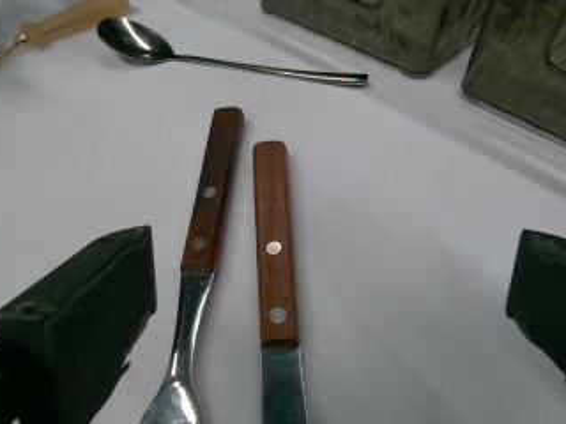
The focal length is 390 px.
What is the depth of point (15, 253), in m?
0.166
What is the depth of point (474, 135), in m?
0.189
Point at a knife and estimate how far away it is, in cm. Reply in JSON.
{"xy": [271, 265], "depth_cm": 14.2}
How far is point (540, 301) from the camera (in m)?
0.080
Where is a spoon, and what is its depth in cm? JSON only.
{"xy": [126, 36], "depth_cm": 25.3}
